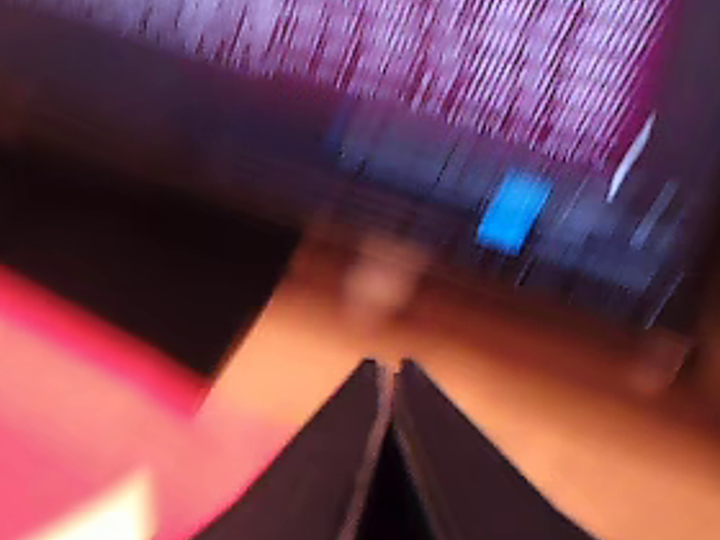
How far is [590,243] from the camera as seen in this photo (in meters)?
0.39

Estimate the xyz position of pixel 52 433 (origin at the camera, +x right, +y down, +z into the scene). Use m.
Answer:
(-0.095, 0.050, 0.372)

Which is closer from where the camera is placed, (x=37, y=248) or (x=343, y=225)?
(x=343, y=225)

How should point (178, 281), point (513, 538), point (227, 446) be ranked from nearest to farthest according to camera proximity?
1. point (513, 538)
2. point (227, 446)
3. point (178, 281)

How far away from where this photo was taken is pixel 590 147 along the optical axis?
365mm

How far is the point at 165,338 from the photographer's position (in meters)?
0.53

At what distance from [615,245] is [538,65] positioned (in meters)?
0.07

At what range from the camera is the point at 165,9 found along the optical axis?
399 mm

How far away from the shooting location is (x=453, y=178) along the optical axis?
0.39 metres

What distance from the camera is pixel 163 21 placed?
403 millimetres

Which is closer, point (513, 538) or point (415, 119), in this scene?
point (513, 538)

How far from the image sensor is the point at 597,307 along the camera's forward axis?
40.4 cm

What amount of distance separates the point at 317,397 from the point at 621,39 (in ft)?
0.81

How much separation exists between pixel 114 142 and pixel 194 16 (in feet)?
0.25

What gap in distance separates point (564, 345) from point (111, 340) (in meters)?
0.21

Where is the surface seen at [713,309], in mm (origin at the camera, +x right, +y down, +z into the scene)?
(117, 13, 389)

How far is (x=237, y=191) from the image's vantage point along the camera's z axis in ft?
1.45

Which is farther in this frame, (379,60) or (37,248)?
(37,248)

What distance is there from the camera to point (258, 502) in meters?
0.10

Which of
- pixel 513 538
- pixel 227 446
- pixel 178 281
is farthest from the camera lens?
pixel 178 281

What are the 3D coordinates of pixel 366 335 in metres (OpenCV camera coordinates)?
(0.003, 0.030, 0.554)

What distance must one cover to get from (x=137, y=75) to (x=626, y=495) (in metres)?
0.27

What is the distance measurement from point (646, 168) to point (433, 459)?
27.2cm
